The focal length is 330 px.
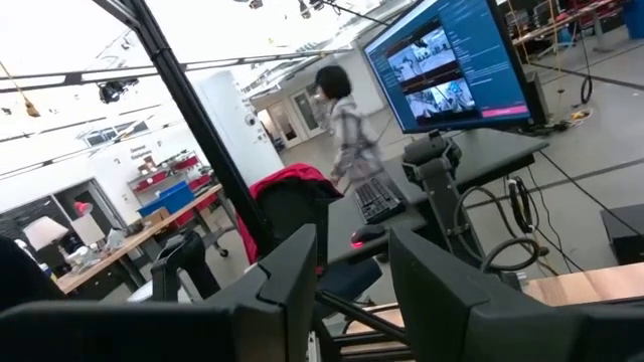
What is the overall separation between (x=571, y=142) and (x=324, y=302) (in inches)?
135.82

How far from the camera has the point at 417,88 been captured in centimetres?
119.7

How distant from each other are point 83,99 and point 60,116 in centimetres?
37.0

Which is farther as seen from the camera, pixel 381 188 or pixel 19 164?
pixel 19 164

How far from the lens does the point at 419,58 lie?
1.09 m

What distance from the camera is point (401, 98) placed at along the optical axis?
1327 mm

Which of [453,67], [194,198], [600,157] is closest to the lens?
[453,67]

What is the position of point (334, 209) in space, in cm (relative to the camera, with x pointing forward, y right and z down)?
(153.4, 5.8, 13.1)

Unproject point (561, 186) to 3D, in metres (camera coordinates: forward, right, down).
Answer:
(2.530, 1.877, 0.038)

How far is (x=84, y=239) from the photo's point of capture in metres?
2.68

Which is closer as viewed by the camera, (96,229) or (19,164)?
(96,229)

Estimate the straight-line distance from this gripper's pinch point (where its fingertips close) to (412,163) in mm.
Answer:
438

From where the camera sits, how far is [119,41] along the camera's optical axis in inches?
152.70

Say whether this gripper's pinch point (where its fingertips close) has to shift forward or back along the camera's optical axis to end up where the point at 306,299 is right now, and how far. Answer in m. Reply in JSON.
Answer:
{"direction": "back", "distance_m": 0.026}

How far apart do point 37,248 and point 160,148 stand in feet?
10.38

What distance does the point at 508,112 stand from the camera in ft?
2.86

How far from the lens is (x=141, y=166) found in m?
5.34

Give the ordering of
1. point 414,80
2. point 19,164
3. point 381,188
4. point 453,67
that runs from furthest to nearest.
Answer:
point 19,164
point 381,188
point 414,80
point 453,67

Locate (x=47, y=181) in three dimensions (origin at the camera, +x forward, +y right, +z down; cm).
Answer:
(444.5, -377.8, -0.3)

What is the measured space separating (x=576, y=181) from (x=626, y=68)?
284.8 cm

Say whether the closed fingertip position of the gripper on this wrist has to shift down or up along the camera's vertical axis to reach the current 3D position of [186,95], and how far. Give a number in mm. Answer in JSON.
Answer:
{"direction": "up", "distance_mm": 180}

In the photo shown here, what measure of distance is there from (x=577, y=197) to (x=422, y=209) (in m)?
1.97

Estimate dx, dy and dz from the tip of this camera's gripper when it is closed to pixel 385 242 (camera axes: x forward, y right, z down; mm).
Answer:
(953, 197, 181)

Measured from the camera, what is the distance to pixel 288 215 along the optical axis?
182.7cm

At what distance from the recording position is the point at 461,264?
7.3cm

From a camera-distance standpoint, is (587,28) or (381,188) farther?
(587,28)

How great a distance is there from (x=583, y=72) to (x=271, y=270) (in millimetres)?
5906
